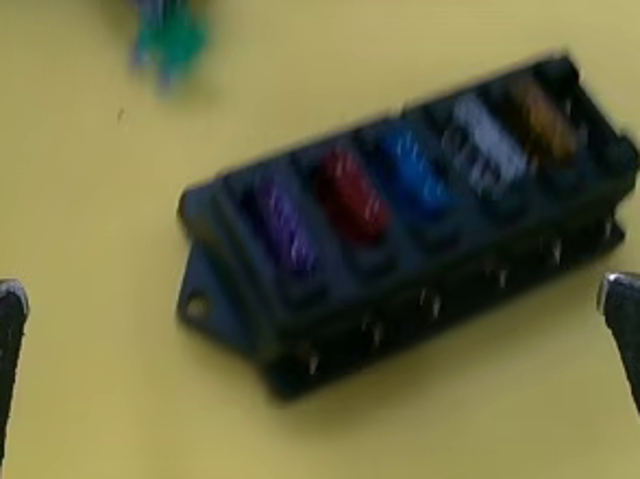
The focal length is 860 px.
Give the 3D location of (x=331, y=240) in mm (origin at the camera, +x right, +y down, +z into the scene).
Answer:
(2, 0, 163)

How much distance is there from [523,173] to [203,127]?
0.248 ft

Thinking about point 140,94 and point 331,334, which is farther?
point 140,94

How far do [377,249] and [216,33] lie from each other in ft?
0.276

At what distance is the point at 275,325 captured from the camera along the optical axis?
0.157 meters

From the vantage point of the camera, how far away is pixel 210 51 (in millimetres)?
211

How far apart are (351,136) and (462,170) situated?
2.4cm

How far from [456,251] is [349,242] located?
2.1 centimetres

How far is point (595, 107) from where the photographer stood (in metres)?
0.189

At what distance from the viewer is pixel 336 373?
170 millimetres

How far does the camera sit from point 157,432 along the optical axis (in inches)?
6.68

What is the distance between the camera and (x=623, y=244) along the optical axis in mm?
213

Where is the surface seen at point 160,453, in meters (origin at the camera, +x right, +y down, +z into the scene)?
(-0.032, 0.043, 0.168)

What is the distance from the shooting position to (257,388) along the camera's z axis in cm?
17.9

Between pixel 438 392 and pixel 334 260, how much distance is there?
4.5 centimetres

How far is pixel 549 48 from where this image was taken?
233 millimetres

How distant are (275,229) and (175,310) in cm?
3.5

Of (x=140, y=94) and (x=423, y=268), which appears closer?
(x=423, y=268)

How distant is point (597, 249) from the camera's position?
0.195 meters

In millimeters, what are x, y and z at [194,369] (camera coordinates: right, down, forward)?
(-27, 27, 178)
